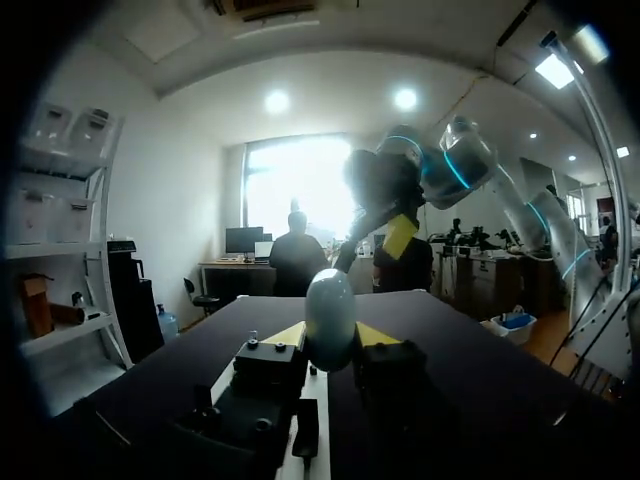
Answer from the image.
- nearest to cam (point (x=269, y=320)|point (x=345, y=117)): point (x=269, y=320)
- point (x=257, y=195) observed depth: 2.86 m
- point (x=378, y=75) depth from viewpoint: 1.56 m
